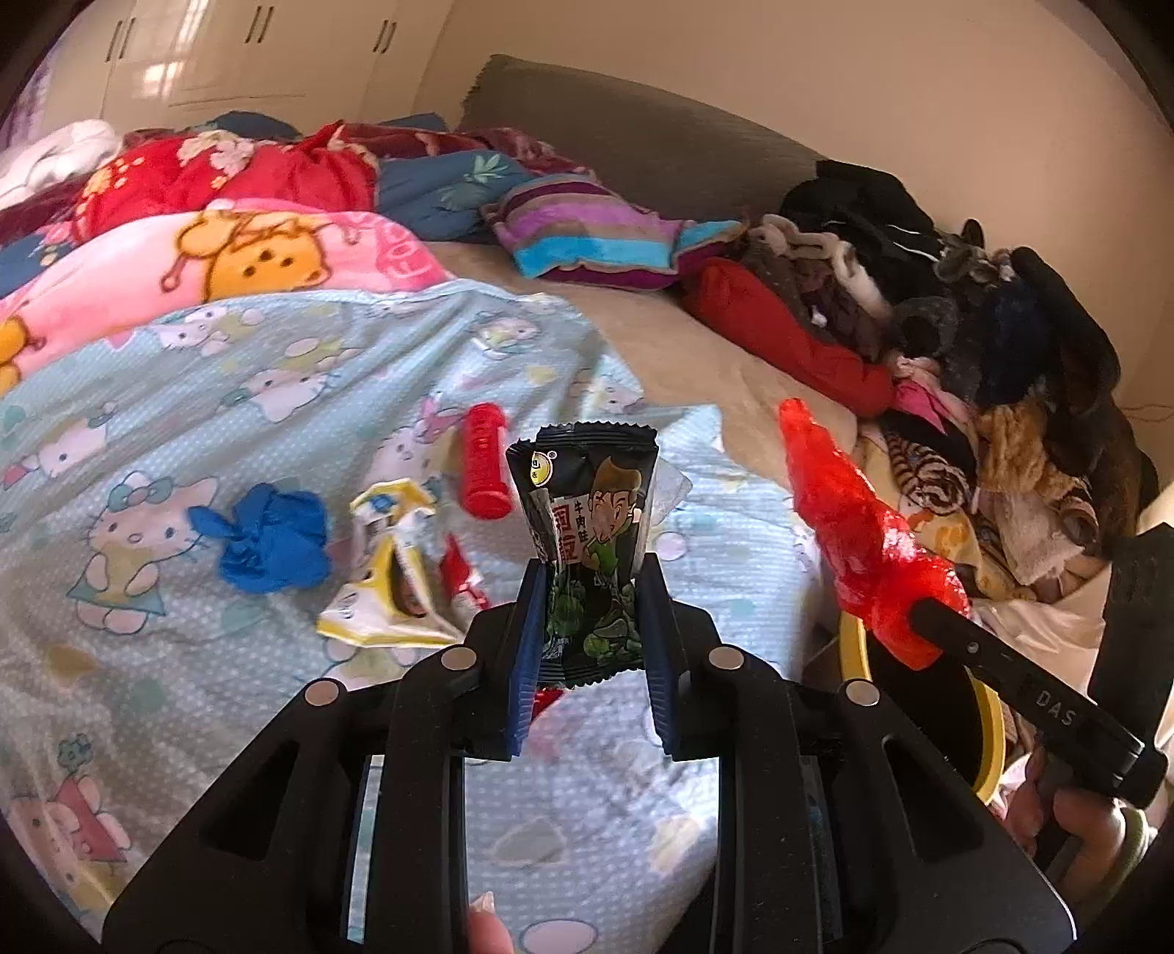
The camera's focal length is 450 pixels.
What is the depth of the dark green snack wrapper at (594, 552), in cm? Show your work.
True size: about 6.8 cm
Endpoints: (578, 423), (611, 677)
Apparent size = sqrt((611 - 578)^2 + (677 - 423)^2) = 256 px
Distance from the camera = focal length * true size / apparent size = 450 * 6.8 / 256 = 12.0 cm
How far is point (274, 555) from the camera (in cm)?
19.2
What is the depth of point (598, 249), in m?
0.718
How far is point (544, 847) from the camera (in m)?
0.150
